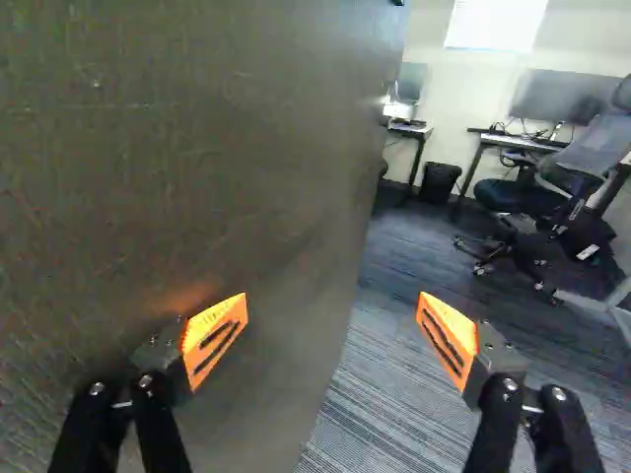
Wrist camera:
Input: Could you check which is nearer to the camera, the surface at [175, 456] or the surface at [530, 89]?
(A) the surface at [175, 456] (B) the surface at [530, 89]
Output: (A) the surface at [175, 456]
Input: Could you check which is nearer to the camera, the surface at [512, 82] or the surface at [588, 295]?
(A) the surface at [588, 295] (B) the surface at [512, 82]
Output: (A) the surface at [588, 295]
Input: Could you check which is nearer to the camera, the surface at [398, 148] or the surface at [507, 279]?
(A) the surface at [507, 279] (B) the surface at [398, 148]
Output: (A) the surface at [507, 279]
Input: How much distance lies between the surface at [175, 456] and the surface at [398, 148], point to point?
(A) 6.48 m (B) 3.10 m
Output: (B) 3.10 m
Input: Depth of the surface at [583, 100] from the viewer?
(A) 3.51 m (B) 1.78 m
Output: (B) 1.78 m
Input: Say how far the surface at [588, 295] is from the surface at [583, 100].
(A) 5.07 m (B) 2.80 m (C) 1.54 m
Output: (C) 1.54 m
